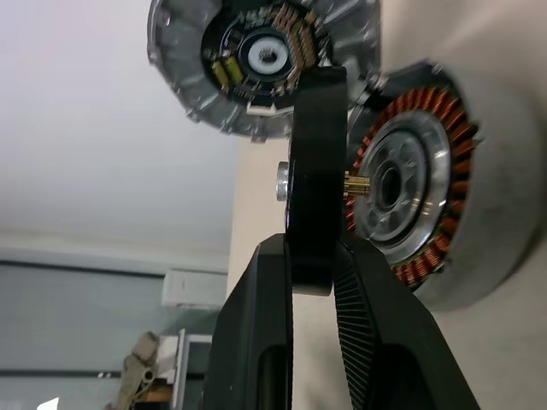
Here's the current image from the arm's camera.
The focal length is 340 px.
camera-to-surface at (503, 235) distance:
98 millimeters
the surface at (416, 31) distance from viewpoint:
168 millimeters
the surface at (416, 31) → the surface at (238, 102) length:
99 millimeters
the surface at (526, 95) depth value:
108 millimeters
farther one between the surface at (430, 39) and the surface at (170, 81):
the surface at (430, 39)
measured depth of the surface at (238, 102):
152 millimeters
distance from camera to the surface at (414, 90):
131 millimeters
